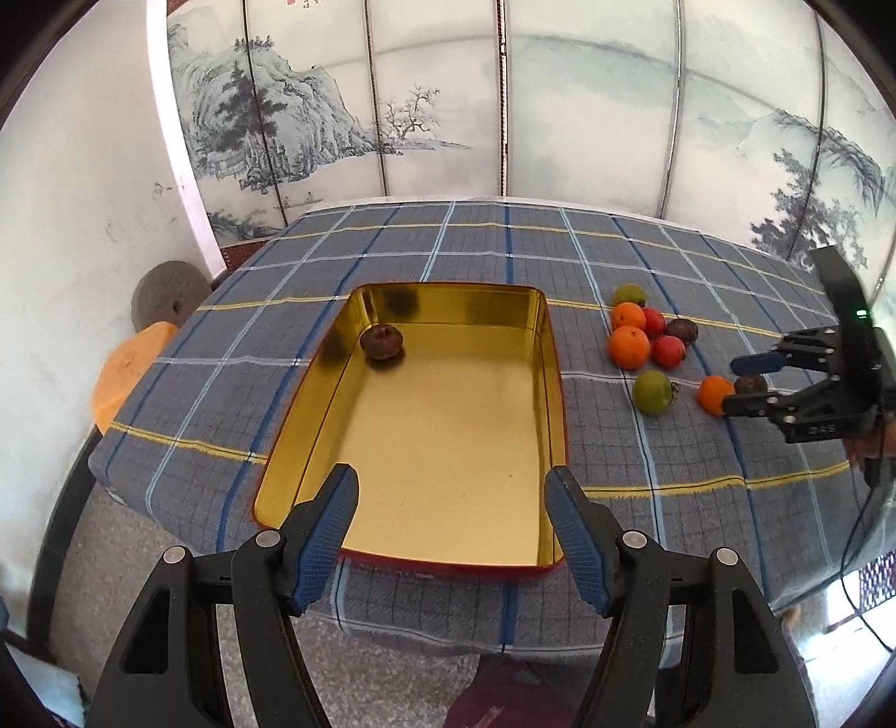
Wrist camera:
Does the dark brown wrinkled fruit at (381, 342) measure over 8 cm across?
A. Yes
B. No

B

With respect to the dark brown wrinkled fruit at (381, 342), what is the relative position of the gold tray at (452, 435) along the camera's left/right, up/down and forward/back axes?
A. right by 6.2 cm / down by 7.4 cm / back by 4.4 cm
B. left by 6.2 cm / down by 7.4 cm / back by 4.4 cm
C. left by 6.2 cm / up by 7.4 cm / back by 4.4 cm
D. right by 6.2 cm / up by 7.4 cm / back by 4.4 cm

A

